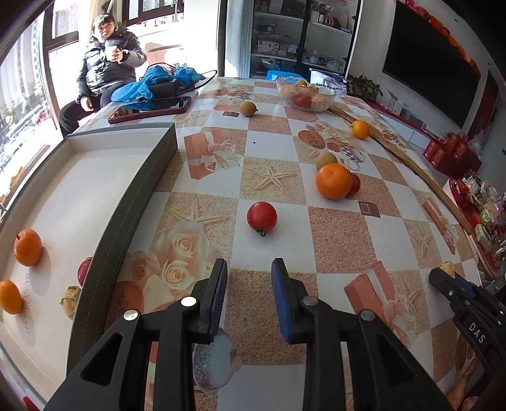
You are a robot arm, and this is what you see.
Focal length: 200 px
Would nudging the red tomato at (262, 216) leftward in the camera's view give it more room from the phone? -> no
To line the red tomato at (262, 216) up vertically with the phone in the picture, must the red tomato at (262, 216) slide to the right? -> no
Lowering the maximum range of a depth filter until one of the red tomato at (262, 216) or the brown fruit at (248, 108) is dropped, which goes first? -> the brown fruit
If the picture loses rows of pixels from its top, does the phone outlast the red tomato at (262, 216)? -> no
